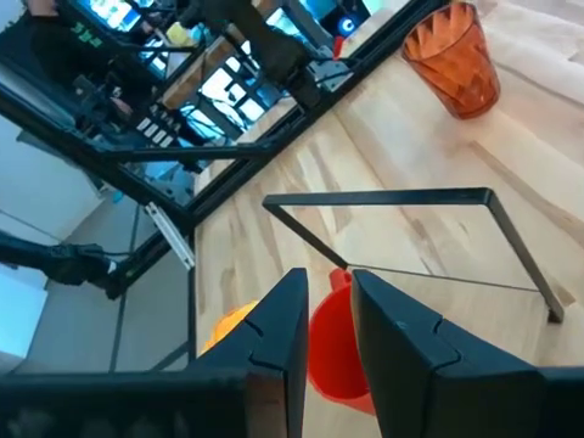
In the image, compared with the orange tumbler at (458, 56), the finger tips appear lower.
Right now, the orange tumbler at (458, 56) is 16.4 in from the gripper tips.
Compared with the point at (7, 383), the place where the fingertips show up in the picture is higher.
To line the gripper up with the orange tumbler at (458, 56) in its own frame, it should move 6.4 in right and 2.7 in up.
